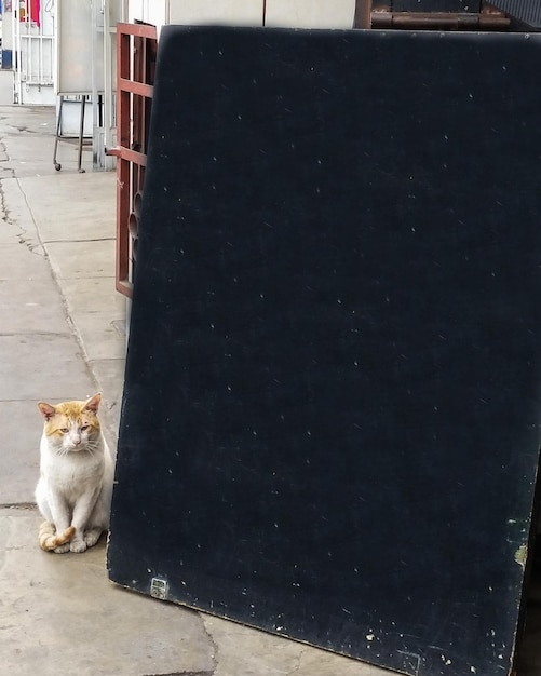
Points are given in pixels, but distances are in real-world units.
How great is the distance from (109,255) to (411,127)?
6006 mm

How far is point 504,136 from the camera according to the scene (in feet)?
10.7

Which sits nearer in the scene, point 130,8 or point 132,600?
point 132,600

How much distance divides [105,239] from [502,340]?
22.1 feet

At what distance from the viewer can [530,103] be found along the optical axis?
3.22 meters

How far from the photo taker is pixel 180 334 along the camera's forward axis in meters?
3.80

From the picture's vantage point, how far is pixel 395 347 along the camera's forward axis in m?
3.48

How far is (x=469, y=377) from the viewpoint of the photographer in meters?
3.39

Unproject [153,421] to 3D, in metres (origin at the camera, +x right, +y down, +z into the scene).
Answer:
(-0.41, 0.30, 3.87)

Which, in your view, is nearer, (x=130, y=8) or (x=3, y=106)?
(x=130, y=8)

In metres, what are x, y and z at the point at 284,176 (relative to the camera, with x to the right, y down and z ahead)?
(0.05, -0.53, 3.58)

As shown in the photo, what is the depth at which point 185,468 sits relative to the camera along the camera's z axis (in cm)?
384

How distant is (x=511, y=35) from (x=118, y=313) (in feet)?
15.7

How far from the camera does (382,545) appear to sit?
3.56 m

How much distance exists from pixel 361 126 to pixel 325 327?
655mm

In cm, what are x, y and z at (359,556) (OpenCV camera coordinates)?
(29, 72, 360)

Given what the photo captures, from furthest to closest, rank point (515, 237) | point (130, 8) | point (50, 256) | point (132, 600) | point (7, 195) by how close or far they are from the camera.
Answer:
point (7, 195)
point (50, 256)
point (130, 8)
point (132, 600)
point (515, 237)

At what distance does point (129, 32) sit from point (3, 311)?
297cm

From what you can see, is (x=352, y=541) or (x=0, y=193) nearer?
(x=352, y=541)

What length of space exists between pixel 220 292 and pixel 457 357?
85 cm

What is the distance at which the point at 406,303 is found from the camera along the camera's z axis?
11.3ft

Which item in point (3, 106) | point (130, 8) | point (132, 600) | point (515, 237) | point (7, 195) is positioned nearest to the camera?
point (515, 237)

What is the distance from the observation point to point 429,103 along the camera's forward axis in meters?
3.34
